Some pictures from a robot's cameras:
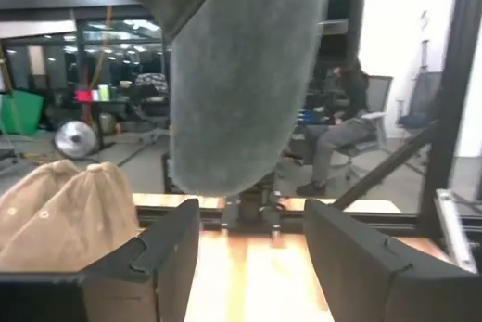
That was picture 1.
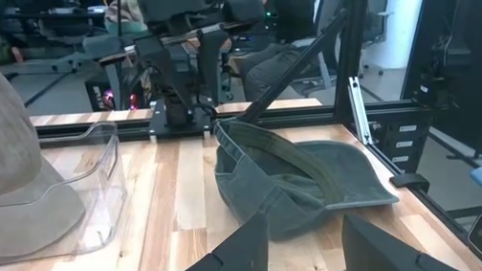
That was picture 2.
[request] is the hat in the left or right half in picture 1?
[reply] left
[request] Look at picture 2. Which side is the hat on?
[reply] right
